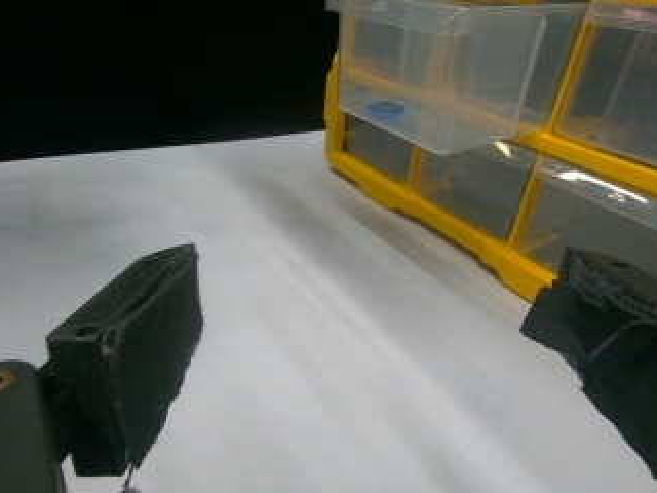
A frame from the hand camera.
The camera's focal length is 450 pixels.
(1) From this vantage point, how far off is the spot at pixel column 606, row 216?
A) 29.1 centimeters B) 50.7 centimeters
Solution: A
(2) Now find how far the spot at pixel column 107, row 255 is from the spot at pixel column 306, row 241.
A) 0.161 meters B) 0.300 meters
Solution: A
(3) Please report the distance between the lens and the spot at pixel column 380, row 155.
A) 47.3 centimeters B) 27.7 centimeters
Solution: A
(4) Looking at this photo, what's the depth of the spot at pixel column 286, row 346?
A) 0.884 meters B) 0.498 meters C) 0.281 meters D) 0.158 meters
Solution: C
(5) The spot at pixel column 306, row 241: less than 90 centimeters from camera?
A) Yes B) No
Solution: A
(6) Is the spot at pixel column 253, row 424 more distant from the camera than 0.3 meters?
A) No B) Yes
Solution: A
